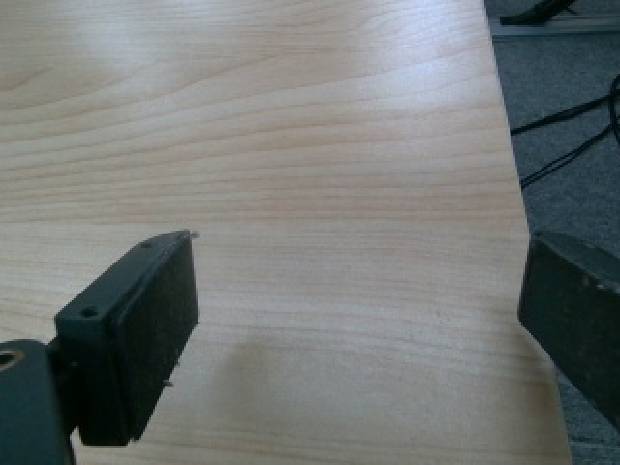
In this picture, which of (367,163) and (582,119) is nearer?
(367,163)

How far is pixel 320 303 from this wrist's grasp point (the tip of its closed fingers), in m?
0.017

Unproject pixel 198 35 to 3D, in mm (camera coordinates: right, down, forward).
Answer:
(-51, -91, 195)

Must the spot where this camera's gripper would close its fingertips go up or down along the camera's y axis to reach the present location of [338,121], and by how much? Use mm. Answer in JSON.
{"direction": "up", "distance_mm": 47}

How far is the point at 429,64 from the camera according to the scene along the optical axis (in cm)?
16.1

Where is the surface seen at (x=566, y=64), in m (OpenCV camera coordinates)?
(0.683, -0.446, 1.087)

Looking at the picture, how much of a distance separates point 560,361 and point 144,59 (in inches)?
7.76

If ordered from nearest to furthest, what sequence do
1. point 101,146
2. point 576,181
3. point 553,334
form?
point 553,334, point 101,146, point 576,181

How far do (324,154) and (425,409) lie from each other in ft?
0.282

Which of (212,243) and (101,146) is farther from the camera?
(101,146)

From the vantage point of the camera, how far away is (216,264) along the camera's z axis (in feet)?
0.422

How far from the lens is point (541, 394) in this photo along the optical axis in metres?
0.096

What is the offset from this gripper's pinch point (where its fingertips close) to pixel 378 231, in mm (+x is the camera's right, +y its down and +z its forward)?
(8, -7, 14)

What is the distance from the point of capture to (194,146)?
0.157 m

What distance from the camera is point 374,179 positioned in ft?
0.446

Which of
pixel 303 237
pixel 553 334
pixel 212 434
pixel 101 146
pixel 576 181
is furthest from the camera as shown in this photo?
pixel 576 181

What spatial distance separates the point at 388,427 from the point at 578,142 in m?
1.079

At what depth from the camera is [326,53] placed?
0.572 ft

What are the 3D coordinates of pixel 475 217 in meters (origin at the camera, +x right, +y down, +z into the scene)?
(0.049, -0.004, 0.123)

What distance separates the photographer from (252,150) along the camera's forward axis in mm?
151

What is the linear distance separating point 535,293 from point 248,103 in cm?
12.4

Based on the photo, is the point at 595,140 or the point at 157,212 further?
the point at 595,140

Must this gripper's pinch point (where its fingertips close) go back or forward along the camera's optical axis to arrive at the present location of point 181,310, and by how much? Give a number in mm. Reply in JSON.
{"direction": "back", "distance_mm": 23}

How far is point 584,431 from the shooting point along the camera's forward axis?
650 mm

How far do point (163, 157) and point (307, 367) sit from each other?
3.73 inches

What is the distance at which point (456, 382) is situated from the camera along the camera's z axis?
3.95 inches
